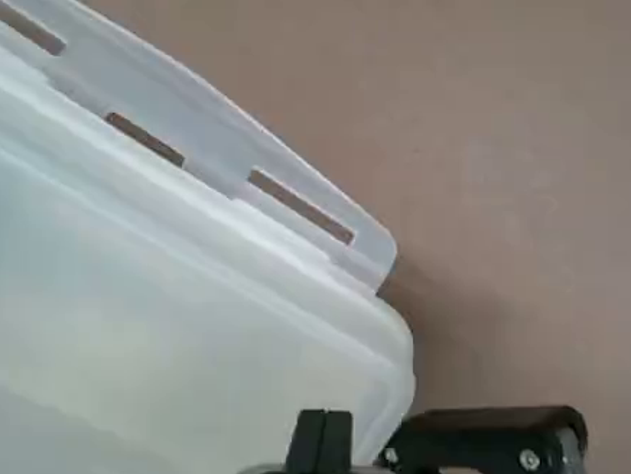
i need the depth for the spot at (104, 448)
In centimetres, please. 26.8 cm.
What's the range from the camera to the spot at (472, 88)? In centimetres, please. 28.2 cm.
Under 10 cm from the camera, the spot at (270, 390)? No.
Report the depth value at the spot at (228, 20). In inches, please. 10.2 in.
